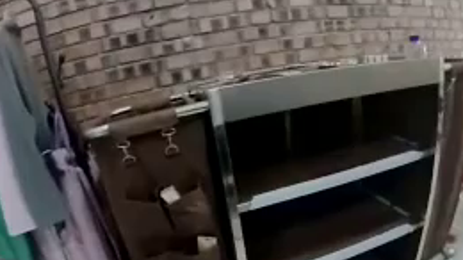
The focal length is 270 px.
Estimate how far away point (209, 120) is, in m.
0.630
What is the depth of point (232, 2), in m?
1.019
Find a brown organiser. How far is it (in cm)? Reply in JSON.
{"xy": [146, 154], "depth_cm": 63.7}
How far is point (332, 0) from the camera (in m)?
1.075
